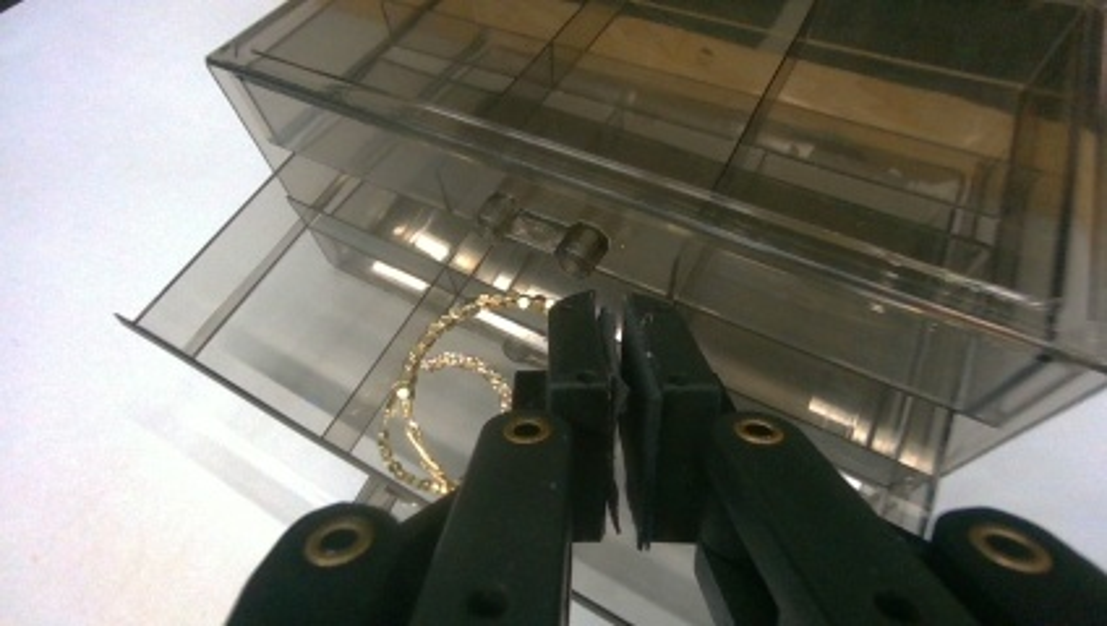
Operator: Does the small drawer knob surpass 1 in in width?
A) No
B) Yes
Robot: A)
